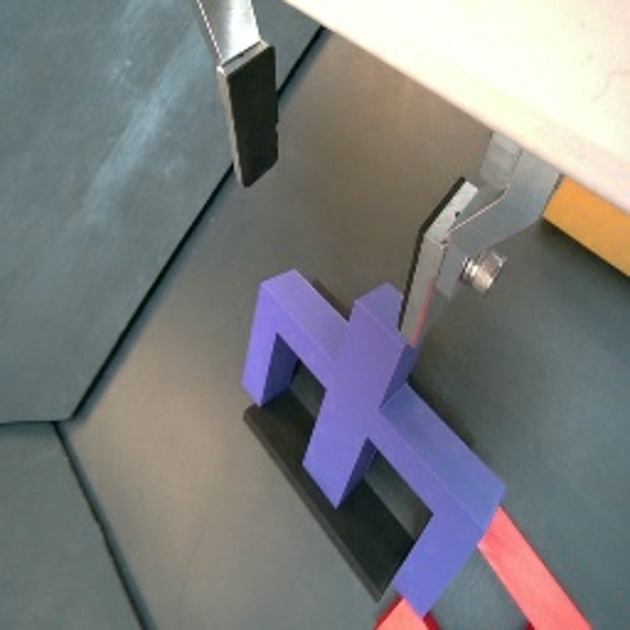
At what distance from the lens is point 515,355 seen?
249 millimetres

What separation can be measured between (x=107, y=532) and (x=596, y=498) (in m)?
0.357

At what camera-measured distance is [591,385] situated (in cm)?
23.2

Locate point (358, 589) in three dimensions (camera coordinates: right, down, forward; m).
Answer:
(0.033, 0.135, 0.250)

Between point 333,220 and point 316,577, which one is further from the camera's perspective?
point 333,220

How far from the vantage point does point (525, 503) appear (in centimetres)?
23.0

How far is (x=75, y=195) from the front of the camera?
32.8 cm

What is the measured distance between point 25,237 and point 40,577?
20.5 centimetres

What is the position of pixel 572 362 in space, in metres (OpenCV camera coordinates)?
(0.165, 0.023, 0.238)

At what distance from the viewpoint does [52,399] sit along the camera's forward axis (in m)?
0.344

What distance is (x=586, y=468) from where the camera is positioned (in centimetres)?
22.4

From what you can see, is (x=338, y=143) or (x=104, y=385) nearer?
(x=338, y=143)

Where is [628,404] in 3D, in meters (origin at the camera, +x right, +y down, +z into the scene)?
(0.188, 0.040, 0.224)

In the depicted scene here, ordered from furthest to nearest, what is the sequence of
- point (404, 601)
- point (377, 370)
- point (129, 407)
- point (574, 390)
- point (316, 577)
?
point (129, 407) → point (316, 577) → point (574, 390) → point (404, 601) → point (377, 370)

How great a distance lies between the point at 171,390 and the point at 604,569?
312mm

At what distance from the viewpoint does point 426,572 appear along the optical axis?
19.8cm

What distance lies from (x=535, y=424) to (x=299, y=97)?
0.278 m

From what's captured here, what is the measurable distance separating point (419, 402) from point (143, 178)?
273 millimetres

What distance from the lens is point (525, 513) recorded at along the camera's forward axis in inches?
9.01

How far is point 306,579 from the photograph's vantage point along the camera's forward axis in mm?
261

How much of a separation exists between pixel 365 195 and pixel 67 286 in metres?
0.265

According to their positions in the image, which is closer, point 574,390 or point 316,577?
point 574,390

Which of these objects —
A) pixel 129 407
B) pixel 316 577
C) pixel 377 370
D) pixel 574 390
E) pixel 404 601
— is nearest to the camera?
pixel 377 370
